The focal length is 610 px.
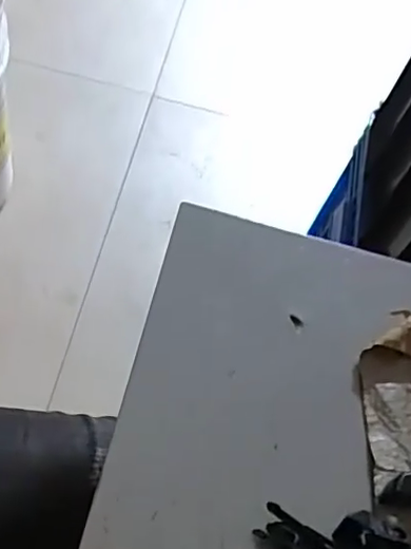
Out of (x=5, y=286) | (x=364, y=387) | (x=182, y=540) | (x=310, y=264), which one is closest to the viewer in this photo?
(x=182, y=540)

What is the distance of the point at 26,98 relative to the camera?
4.085 feet

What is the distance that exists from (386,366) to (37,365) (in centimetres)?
73.8

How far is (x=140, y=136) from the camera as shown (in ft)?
4.214

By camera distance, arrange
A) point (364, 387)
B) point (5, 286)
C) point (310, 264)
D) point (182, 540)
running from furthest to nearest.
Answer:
point (5, 286) > point (310, 264) > point (364, 387) > point (182, 540)

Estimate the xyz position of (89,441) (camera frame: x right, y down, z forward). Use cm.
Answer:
(-8.7, 12.5, 43.7)

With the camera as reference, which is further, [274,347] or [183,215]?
[183,215]

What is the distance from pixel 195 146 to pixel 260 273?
0.940 m

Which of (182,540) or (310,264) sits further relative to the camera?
(310,264)

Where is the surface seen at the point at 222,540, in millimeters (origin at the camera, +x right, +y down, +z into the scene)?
(11, 141, 310)

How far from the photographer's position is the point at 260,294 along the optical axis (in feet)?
1.345

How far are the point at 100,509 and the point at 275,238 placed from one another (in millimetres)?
224

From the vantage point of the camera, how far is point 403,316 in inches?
15.92

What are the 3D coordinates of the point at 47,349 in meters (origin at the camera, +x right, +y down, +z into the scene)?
(-0.270, 0.128, 1.009)

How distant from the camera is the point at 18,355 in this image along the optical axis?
0.996 m

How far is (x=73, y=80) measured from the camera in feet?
4.149

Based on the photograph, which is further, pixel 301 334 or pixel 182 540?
pixel 301 334

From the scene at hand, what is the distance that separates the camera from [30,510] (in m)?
0.413

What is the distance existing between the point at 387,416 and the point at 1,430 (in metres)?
0.281

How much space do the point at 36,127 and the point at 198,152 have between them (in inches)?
13.09

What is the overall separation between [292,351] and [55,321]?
685 mm

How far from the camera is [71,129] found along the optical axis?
1.271 metres

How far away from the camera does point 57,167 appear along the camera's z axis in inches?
50.69
